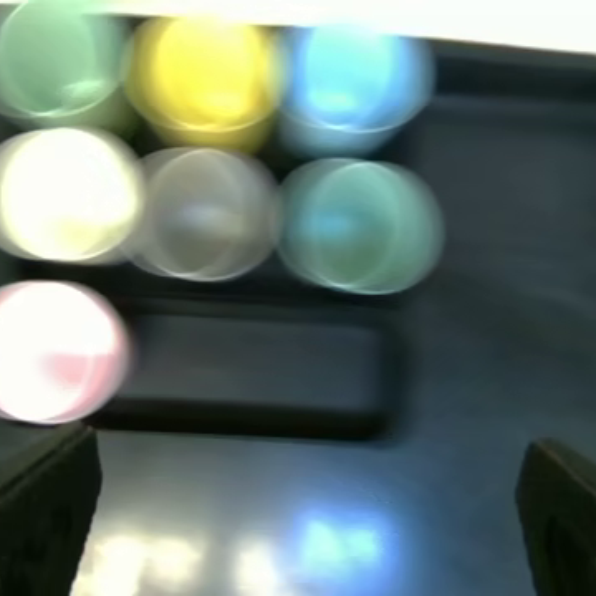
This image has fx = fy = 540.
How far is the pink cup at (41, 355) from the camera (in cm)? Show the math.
Actual size ≈ 7.7 cm
Opposite edges: (34, 423), (50, 280)
Size in the image = √((50 − 34)² + (423 − 280)²) = 144 px
Depth = focal length × actual size / size in the image = 540 × 7.7 / 144 = 28.9 cm
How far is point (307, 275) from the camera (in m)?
0.306
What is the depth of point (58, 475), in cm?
8.2
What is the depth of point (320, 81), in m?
0.319
